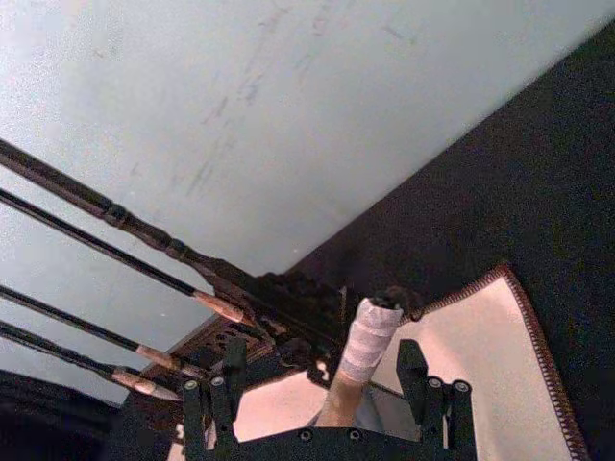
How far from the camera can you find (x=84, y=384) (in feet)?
3.008

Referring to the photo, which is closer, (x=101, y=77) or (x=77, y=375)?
(x=101, y=77)

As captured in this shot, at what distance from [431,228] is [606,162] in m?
0.122

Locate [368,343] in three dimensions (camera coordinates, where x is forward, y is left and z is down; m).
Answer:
(0.134, -0.022, 0.040)

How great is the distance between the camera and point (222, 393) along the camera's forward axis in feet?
0.445

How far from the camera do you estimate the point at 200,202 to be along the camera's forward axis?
1.427 ft

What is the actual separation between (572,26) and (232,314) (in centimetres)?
31.7

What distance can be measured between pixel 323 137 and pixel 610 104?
0.697ft

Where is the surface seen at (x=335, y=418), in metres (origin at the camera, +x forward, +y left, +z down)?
(0.153, -0.012, 0.076)

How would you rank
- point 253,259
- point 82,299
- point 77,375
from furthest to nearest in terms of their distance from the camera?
point 77,375 → point 82,299 → point 253,259

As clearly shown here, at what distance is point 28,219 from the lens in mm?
492

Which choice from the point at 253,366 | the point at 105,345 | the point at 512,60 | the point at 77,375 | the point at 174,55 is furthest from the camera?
the point at 77,375

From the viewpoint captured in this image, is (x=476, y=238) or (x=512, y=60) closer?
(x=476, y=238)

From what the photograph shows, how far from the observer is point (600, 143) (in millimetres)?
220

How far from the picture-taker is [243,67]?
1.040 ft

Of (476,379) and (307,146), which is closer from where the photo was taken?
(476,379)

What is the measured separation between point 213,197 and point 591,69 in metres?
0.350

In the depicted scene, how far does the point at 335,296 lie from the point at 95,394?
3.050 ft

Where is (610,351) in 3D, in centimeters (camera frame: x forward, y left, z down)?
(16.6, -13.5, 5.4)

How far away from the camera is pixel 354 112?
33.6 cm

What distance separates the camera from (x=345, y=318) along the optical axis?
0.303m

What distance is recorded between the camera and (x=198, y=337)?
319mm

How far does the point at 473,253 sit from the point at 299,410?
7.67 inches
